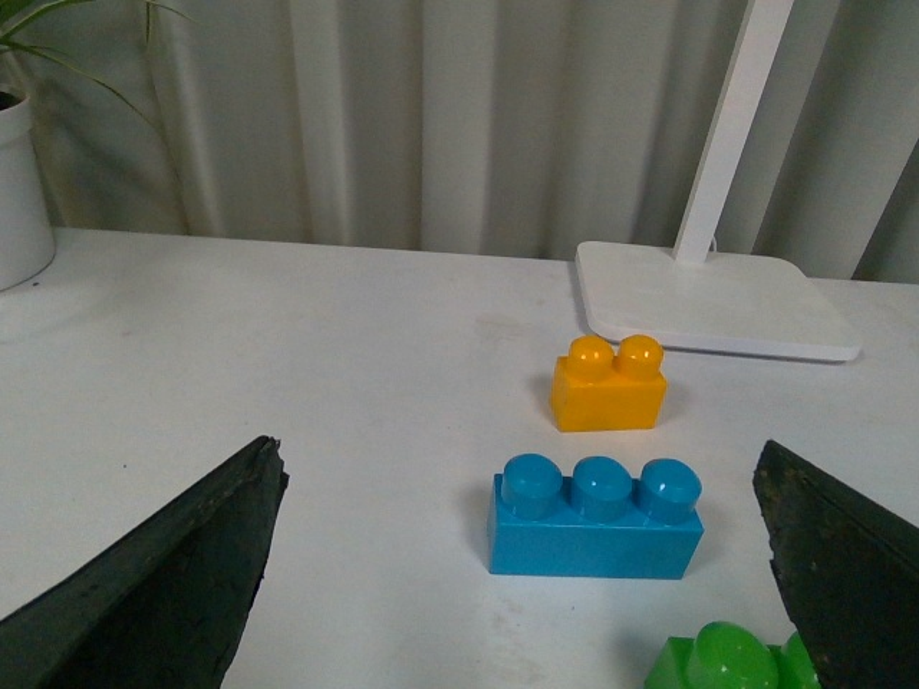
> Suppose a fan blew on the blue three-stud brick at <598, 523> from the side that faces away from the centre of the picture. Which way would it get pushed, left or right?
left
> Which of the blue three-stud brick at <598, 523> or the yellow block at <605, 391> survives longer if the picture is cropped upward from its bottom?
the yellow block
